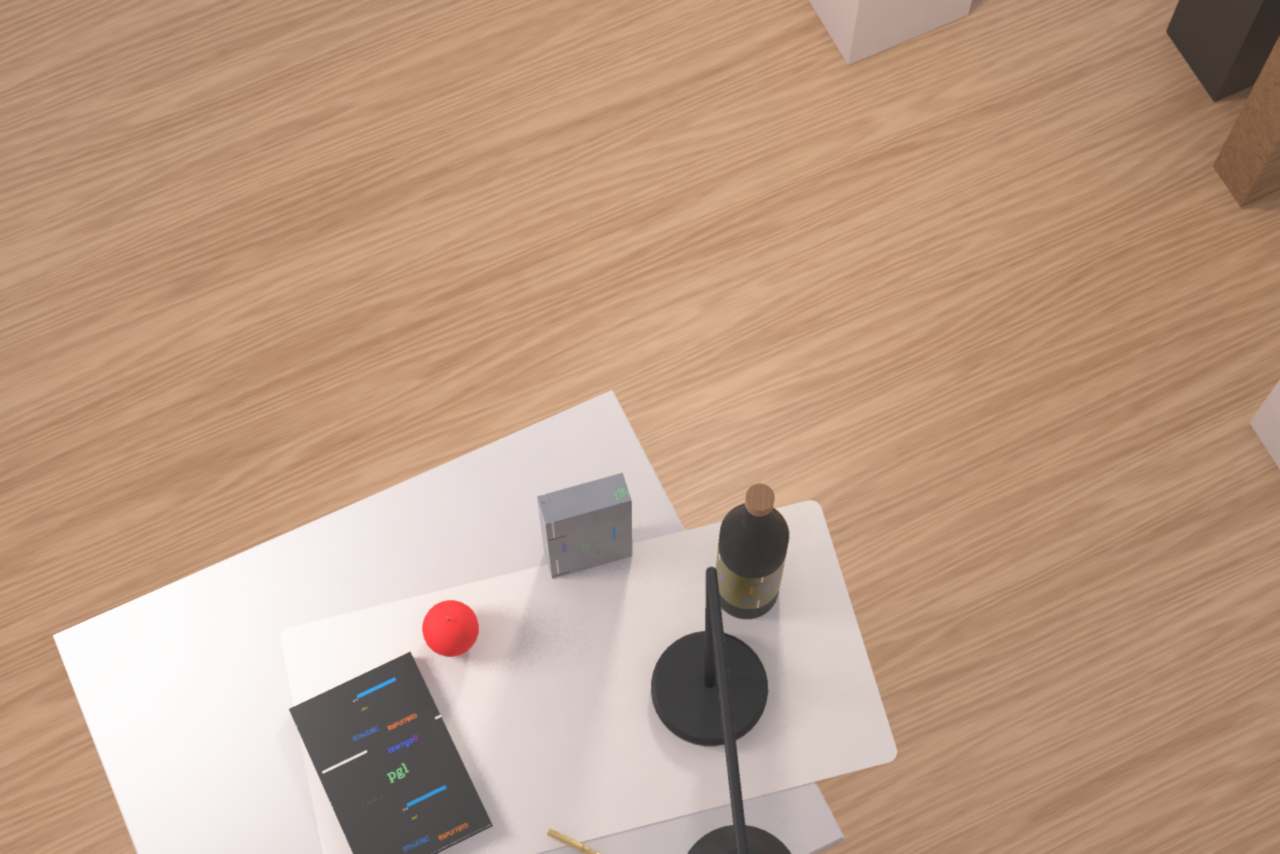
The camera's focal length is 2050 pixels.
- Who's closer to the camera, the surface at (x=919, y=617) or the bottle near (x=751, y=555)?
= bottle near (x=751, y=555)
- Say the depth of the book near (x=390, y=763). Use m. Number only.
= 2.30
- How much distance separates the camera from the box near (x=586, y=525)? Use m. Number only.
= 2.26
